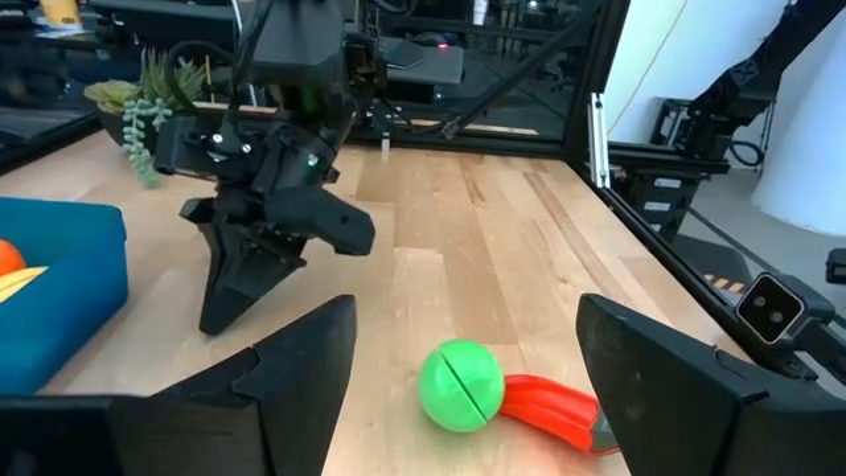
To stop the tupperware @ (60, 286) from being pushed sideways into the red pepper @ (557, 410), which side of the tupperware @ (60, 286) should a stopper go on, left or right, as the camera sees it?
Right.
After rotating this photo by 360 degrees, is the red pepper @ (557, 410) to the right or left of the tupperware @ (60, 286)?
Right.
